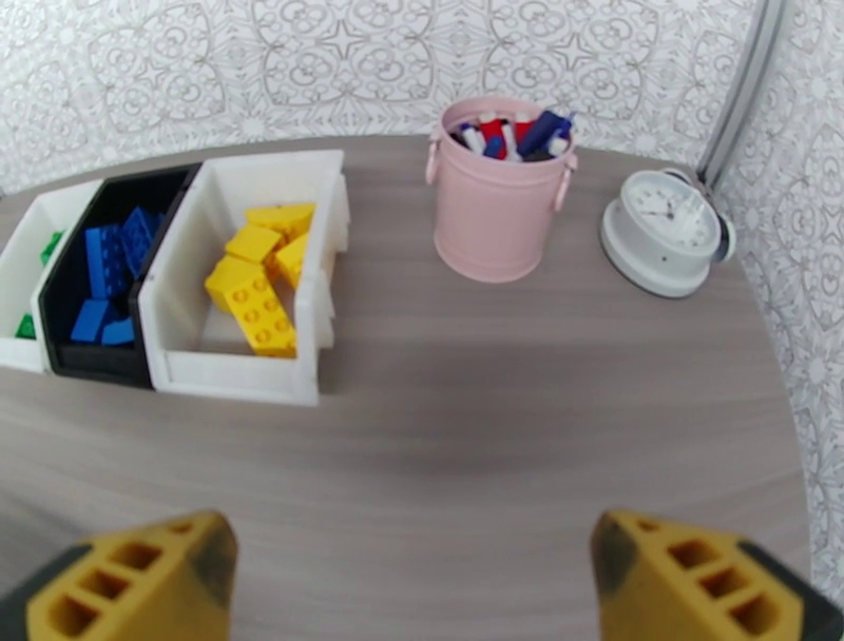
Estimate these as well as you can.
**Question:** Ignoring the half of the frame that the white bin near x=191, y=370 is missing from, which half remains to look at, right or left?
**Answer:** Left.

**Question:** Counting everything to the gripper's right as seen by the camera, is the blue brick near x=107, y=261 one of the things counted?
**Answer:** No.

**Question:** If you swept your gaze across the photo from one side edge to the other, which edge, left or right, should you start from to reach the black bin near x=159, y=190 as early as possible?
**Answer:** Left.

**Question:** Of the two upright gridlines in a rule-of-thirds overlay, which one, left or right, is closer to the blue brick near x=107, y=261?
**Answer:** Left.

